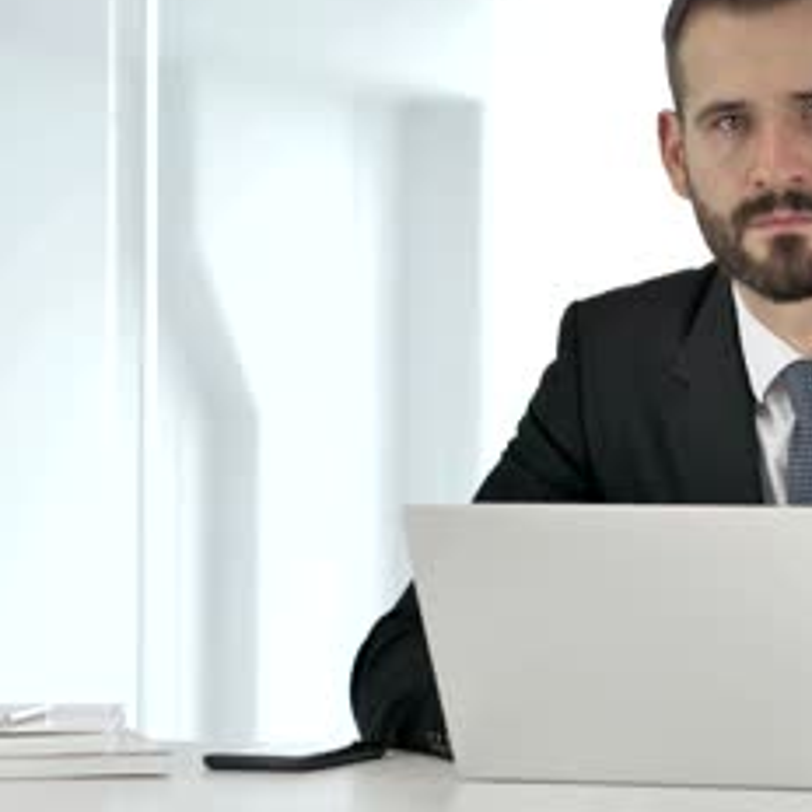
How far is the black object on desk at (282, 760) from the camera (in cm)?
401.9
